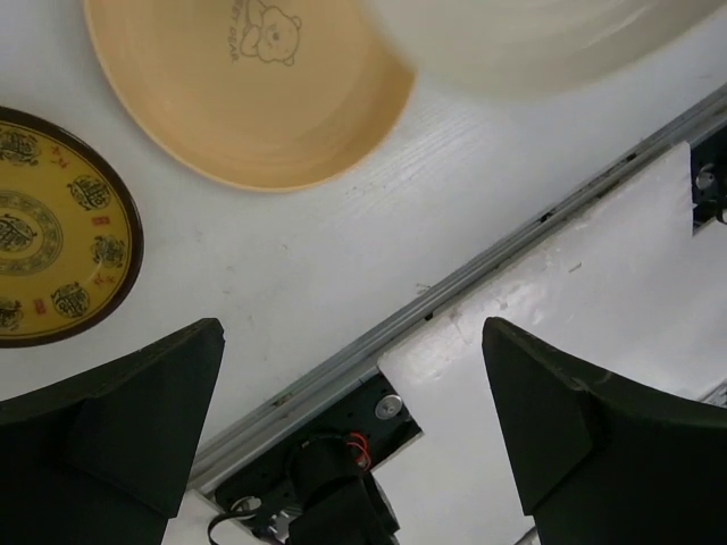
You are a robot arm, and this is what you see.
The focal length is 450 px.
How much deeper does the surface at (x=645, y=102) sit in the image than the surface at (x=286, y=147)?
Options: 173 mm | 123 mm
123 mm
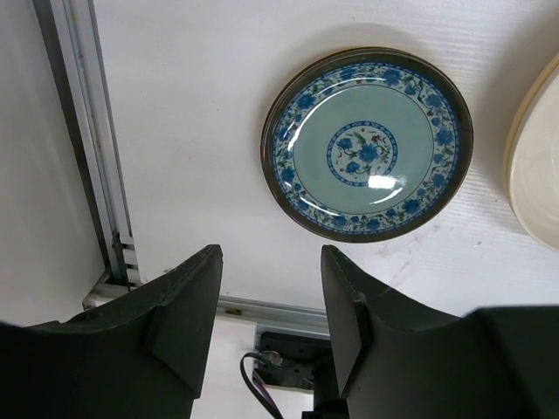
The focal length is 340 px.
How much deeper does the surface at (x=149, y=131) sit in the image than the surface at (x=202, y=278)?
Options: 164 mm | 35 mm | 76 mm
164 mm
